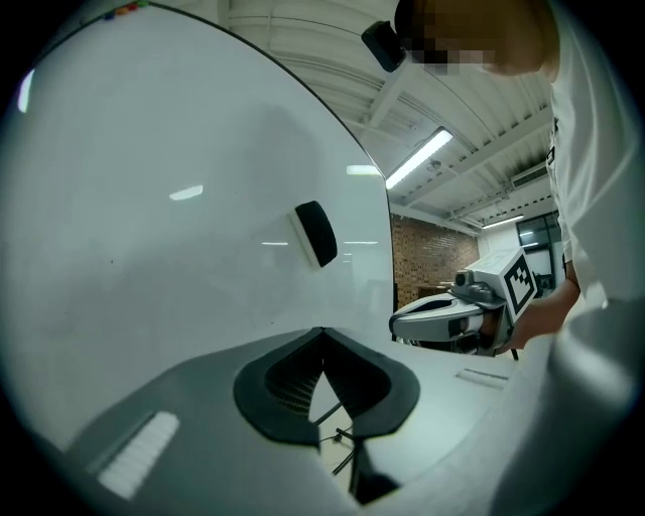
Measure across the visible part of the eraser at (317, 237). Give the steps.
Real span ≈ 12.4 cm
Endpoints: (301, 204), (329, 262)
Span in pixels = √((329 − 301)² + (262 − 204)²) = 64 px
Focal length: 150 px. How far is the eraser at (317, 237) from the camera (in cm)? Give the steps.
Depth = focal length × real span ÷ span in pixels = 150 × 12.4 ÷ 64 = 29.1 cm
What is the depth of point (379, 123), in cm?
120.0
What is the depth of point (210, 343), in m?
0.146
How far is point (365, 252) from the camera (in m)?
0.471
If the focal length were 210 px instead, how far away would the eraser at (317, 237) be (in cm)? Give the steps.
Depth = focal length × real span ÷ span in pixels = 210 × 12.4 ÷ 64 = 40.7 cm
